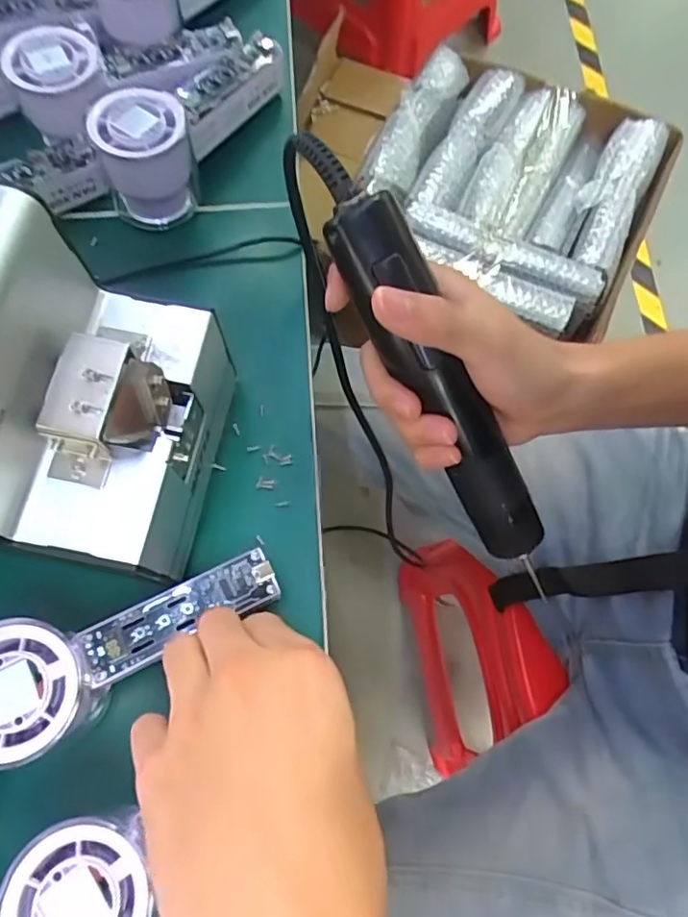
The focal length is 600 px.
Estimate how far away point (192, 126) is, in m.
0.344
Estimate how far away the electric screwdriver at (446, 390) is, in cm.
28.7
